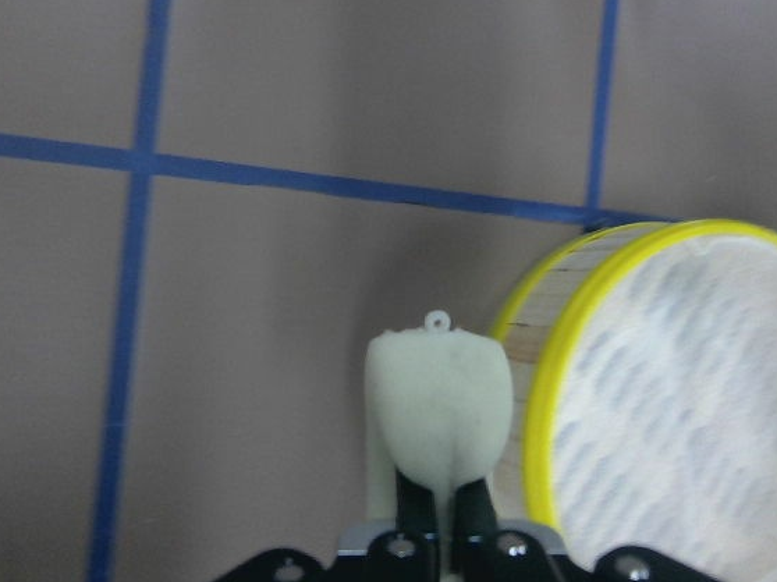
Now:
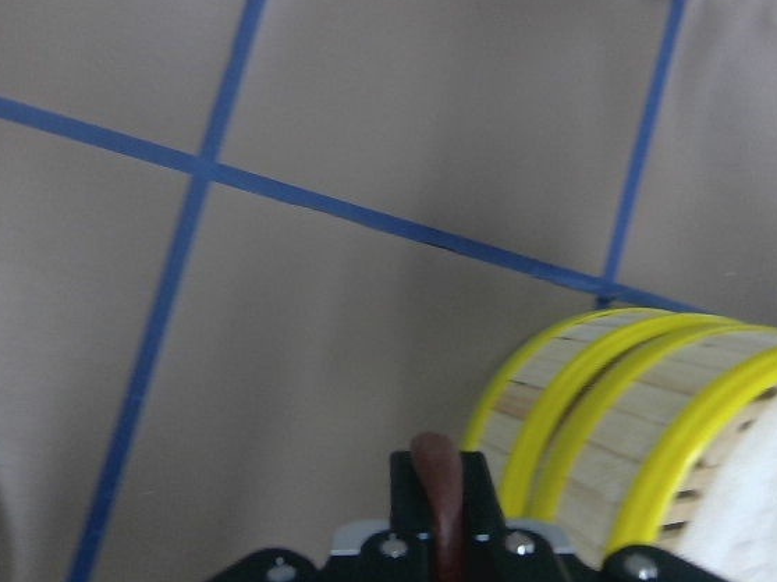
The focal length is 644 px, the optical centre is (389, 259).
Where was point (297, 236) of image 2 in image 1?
[258, 218]
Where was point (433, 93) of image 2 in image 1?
[376, 40]
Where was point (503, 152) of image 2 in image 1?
[460, 91]
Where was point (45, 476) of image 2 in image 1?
[33, 527]
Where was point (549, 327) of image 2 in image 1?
[540, 267]
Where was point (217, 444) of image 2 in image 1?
[215, 455]
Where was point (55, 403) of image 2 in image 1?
[27, 446]
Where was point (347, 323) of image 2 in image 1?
[329, 301]
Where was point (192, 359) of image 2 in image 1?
[170, 371]
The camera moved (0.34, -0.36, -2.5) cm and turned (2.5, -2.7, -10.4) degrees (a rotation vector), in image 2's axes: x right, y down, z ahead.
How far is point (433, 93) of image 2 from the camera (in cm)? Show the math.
Match in image 1: (376, 40)
Lens distortion: small
Corrected for the turn = (376, 40) rotated by (-2.5, 2.7, 10.4) degrees = (443, 74)
Parallax in y = 74 - 93 = -19 px
Pixels from centre = 74 - 259 = -185 px
Depth = (focal length * move down - pixels from centre * move ahead) / parallax = (644 * (-0.36) - (-185) * (-2.5)) / (-19) = (-231.84 - 462.5) / (-19) = -694.34 / (-19) = 36.5 cm
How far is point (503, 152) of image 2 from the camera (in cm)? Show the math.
Match in image 1: (460, 91)
Lens distortion: small
Corrected for the turn = (460, 91) rotated by (-2.5, 2.7, 10.4) degrees = (517, 138)
Parallax in x = 517 - 503 = 14 px
Pixels from centre = 517 - 389 = 128 px
Depth = (focal length * move right - pixels from centre * move ahead) / parallax = (644 * 0.34 - 128 * (-2.5)) / 14 = (218.96 - (-320)) / 14 = 538.96 / 14 = 38.5 cm
